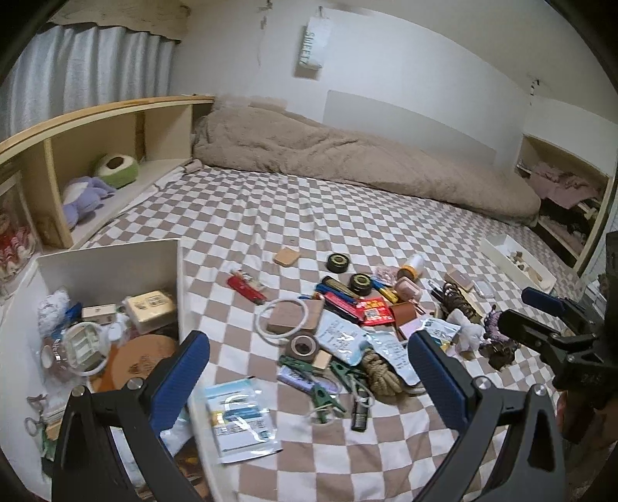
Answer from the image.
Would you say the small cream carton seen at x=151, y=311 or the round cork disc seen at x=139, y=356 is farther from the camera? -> The small cream carton
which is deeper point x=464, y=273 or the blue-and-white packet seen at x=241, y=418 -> Point x=464, y=273
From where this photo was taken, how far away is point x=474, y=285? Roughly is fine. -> 20 inches
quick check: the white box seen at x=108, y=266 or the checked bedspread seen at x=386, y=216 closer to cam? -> The white box
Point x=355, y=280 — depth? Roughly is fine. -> 18 inches
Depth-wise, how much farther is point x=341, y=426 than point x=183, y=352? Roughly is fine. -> 6 inches
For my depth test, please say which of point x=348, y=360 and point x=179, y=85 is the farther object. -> Point x=179, y=85
